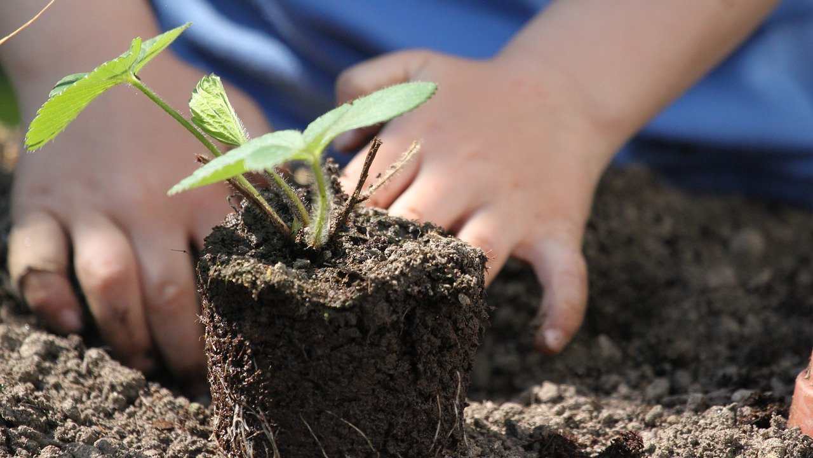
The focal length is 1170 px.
Prompt: As seen in the photo, which lies farther from the camera: the point at (462, 149) or the soil block?
Response: point at (462, 149)

Prompt: In this picture, how far from the camera is the plant stem at (216, 153), in centimeters? Just the number.
Response: 29.5

Prompt: What depth would a depth sensor at the camera report for the young plant, in centimeters? Just the number.
Response: 30.1

Prompt: From where this photo was taken, how far away is the point at (450, 353), in centimeters? Just the number.
Response: 29.6

Prompt: What's the depth to the point at (293, 356), in centimeters? Just the number.
Response: 28.6

Prompt: Tell me how far into the scene the point at (369, 253) sits, measured from the camera. Use centimeters. Just the number.
Response: 29.8

Prompt: Please give distance of the point at (369, 253) from the soil block at (340, 336). Use centimeters. Just the number.
Response: 2.6

